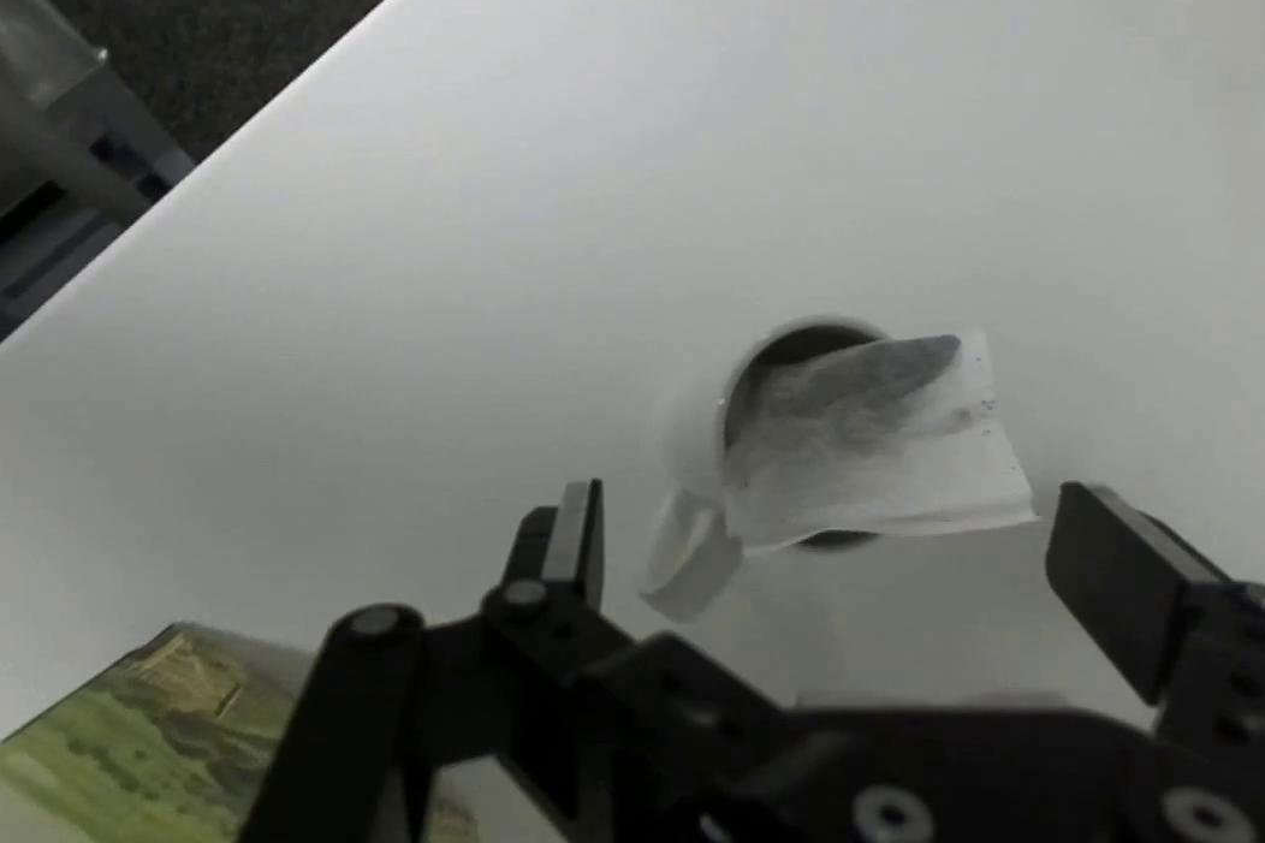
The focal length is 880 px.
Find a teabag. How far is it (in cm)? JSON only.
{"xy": [873, 453], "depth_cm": 23.6}
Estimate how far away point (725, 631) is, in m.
0.35
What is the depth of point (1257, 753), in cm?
8.5
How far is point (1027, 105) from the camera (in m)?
0.40
